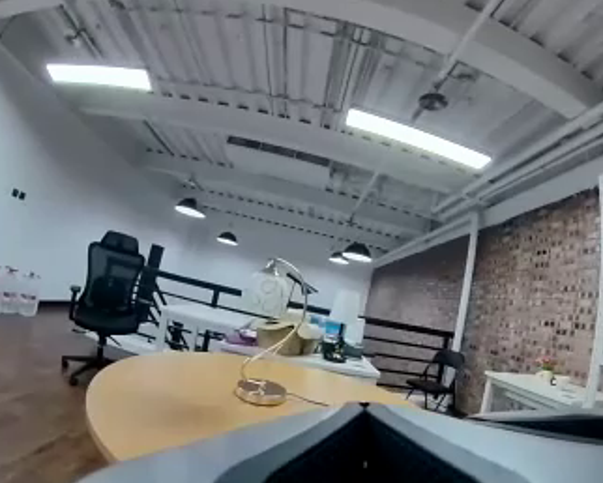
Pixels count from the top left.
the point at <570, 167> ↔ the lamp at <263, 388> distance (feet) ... 9.8
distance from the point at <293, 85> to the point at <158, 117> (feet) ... 5.8
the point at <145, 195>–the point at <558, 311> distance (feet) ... 21.2
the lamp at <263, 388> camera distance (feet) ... 2.5
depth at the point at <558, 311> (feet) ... 5.5
